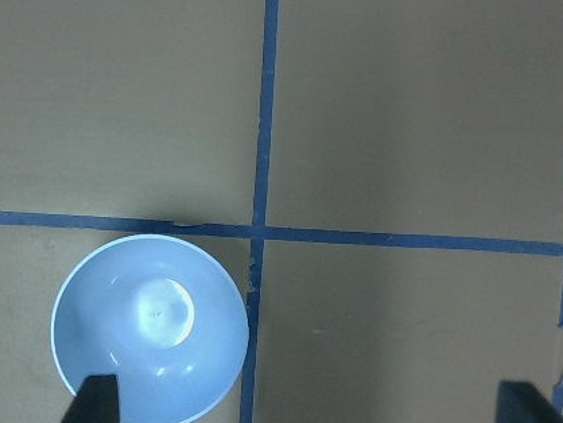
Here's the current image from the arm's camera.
The blue bowl at (150, 329) sits 47.6cm from the camera.
The z-distance from the camera to the point at (554, 399) is 50.6cm.
Looking through the camera, the point at (86, 310) is about 45.1cm away.
